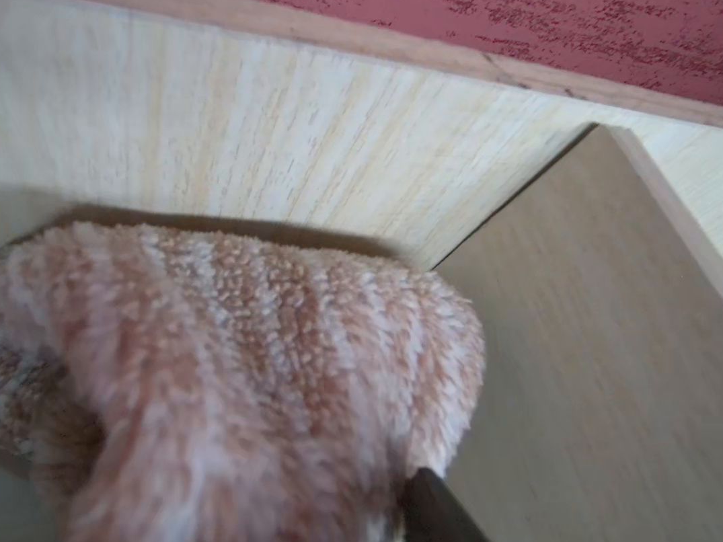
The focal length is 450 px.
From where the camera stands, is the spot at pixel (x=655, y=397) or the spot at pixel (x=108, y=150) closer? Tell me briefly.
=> It's the spot at pixel (x=108, y=150).
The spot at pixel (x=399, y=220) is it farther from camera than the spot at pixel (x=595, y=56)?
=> No.
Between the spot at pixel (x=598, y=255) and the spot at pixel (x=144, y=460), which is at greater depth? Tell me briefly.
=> It's the spot at pixel (x=598, y=255).
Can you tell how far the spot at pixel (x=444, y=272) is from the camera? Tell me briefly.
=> That's 16.8 cm.
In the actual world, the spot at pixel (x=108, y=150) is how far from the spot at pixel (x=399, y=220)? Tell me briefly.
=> Roughly 8.4 cm.
